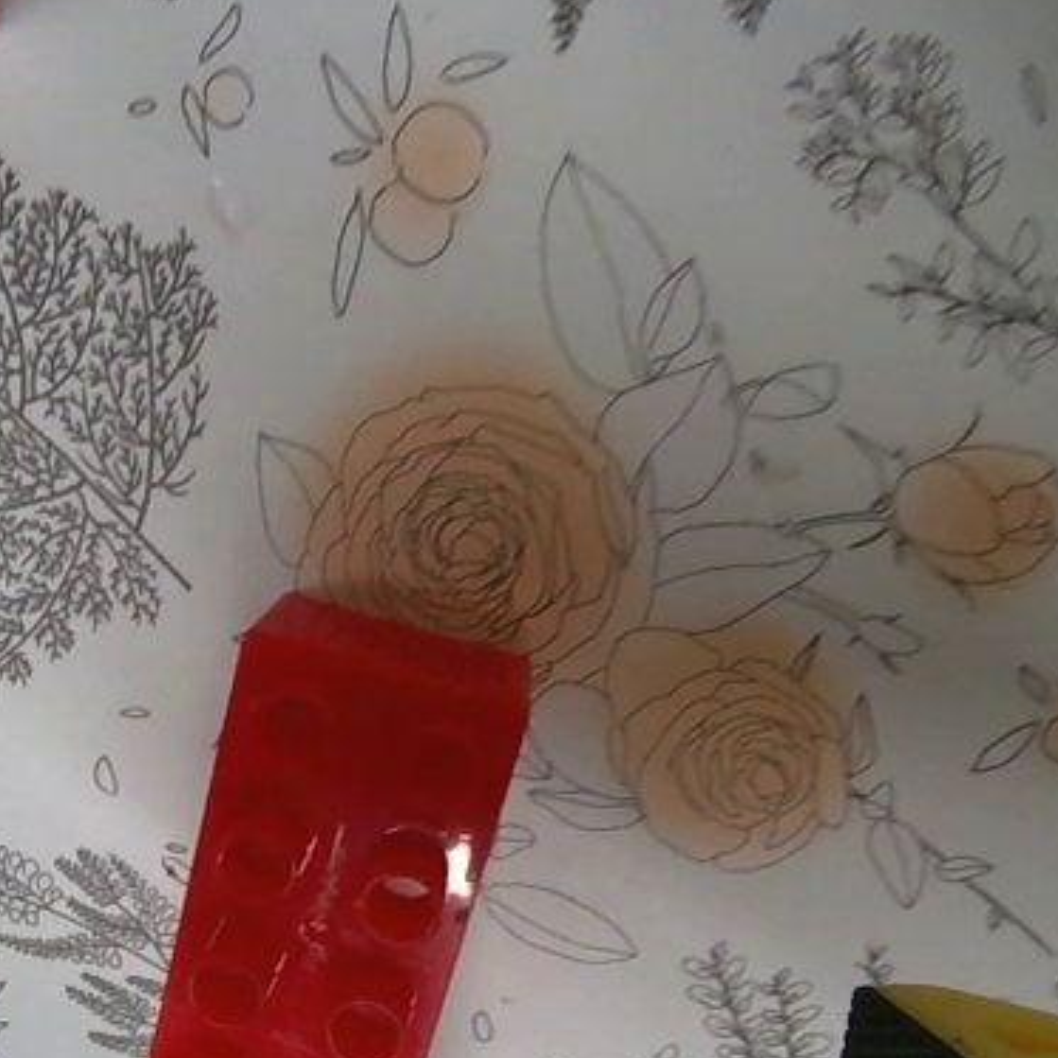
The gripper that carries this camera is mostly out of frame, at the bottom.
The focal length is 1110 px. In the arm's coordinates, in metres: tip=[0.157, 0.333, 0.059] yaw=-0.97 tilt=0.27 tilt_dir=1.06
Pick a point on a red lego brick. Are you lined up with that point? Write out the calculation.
Red lego brick: at (375, 733)
Where the gripper would land: (445, 901)
Gap right in the picture ≈ -0.008 m
Gap up in the picture ≈ 0.019 m
Picture right, in the arm's axes = (cos(yaw), sin(yaw)) = (cos(-0.97), sin(-0.97)) = (0.565, -0.825)
Picture up, in the arm's axes = (-sin(yaw), cos(yaw)) = (0.825, 0.565)
Move = gap right · picture right + gap up · picture up = -0.008 · (0.565, -0.825) + 0.019 · (0.825, 0.565) = (0.011, 0.017) m
New position = tip + move = (0.157, 0.333) + (0.011, 0.017) = (0.168, 0.350) m
Distance to move = √(0.011² + 0.017²) = 0.02025 m
Lined up (within 0.02 m)? 0.02025 ≥ 0.02, so no
